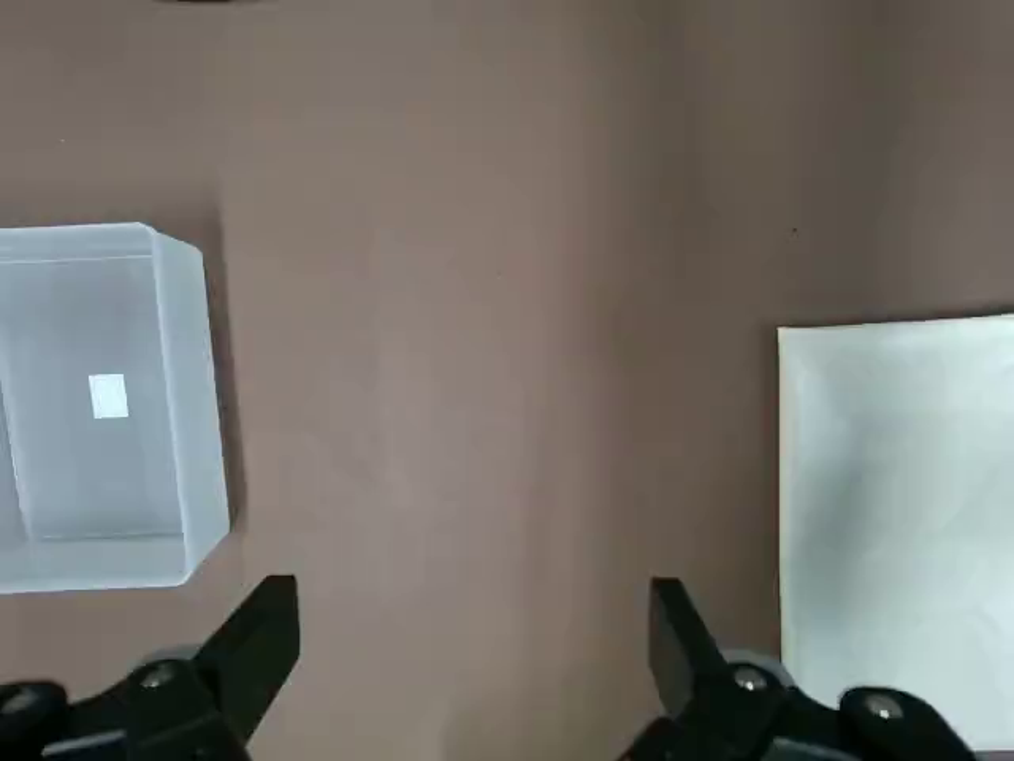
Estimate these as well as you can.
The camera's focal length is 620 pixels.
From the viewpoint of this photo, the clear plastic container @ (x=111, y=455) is 64 cm away.
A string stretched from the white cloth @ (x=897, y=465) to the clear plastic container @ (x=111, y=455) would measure 82 cm.
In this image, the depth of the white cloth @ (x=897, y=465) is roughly 64 cm.
